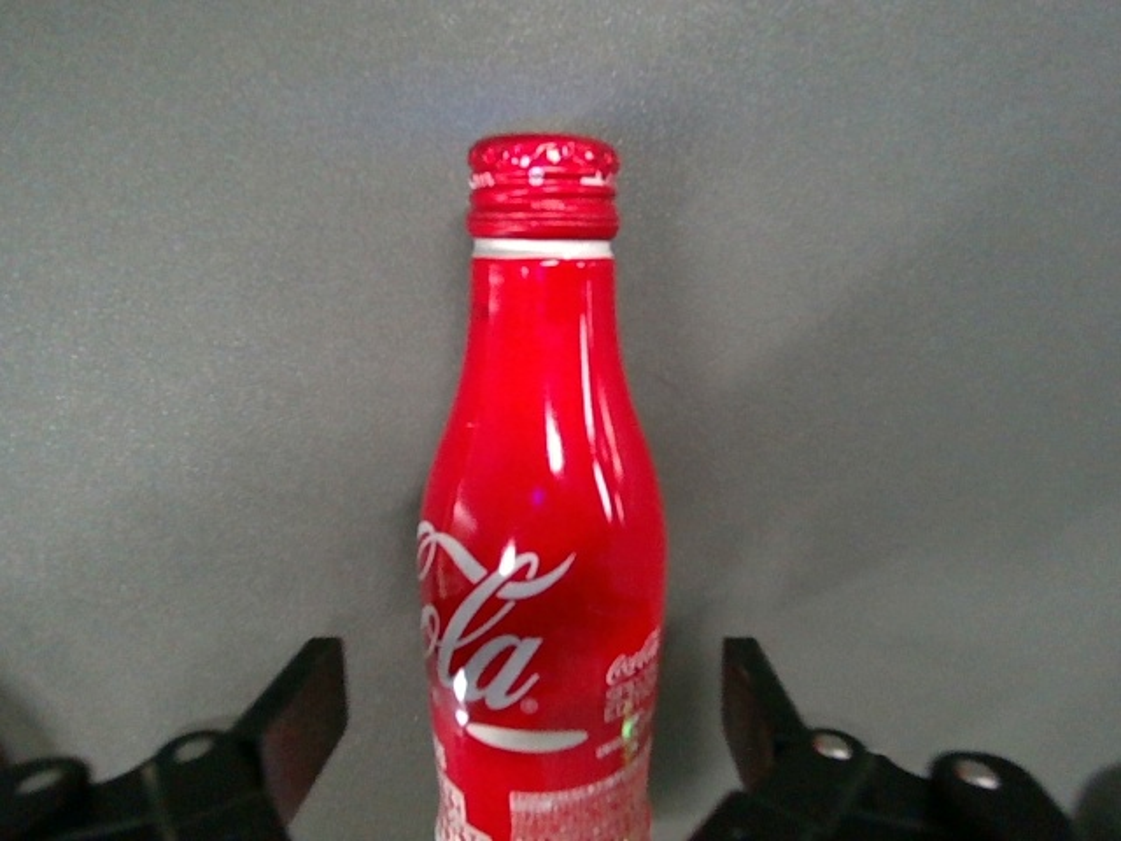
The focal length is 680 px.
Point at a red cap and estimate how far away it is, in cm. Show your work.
Pixel: (542, 181)
Endpoints: (470, 186), (615, 186)
Apparent size = 615 - 470 = 145 px
Physical size ≈ 2.6 cm
Distance = focal length · physical size / apparent size = 680 · 2.6 / 145 = 12.2 cm
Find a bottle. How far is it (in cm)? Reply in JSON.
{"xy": [545, 473], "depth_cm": 11.5}
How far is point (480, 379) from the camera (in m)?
0.120
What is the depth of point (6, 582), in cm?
16.5
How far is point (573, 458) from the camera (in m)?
0.116
